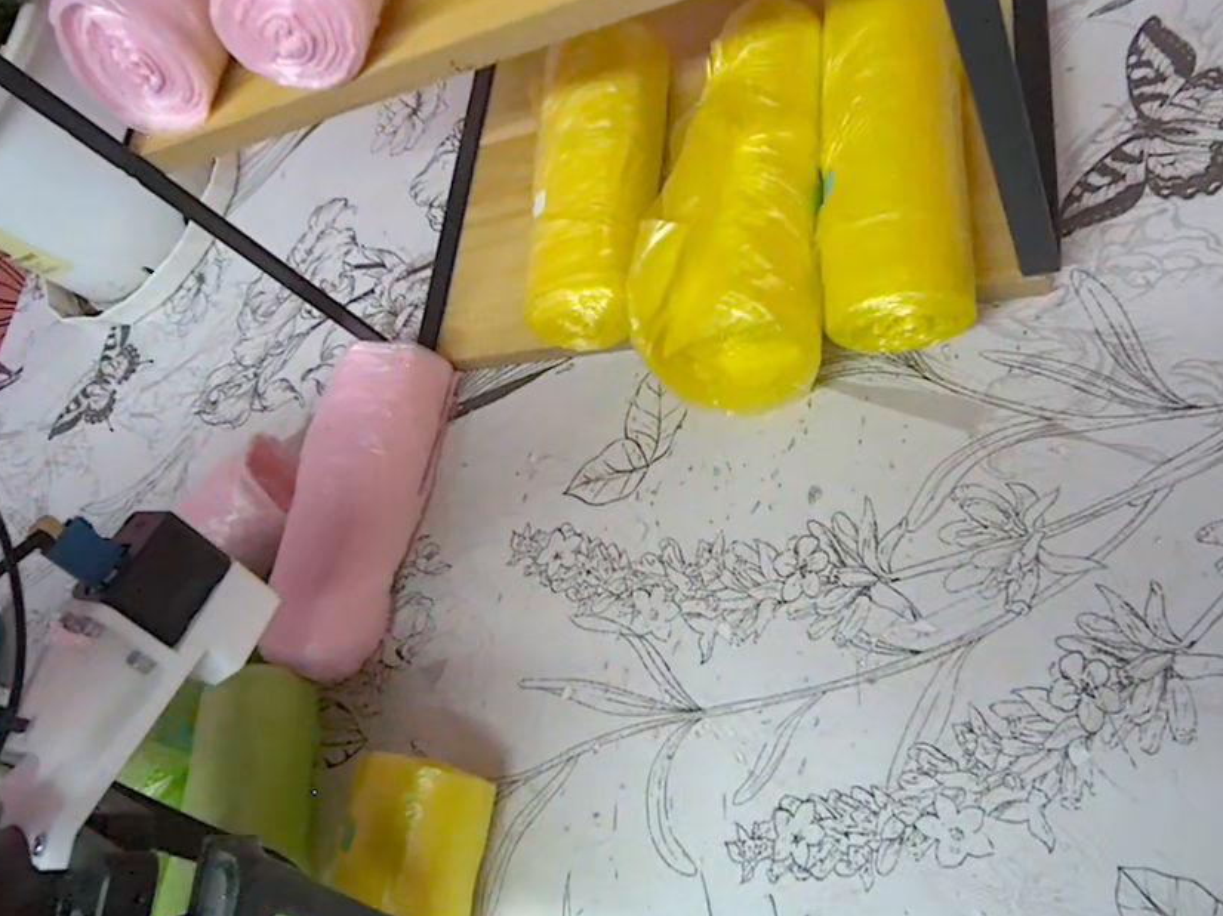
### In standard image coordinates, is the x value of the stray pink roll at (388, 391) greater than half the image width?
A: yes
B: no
B

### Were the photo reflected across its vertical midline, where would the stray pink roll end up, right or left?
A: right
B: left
A

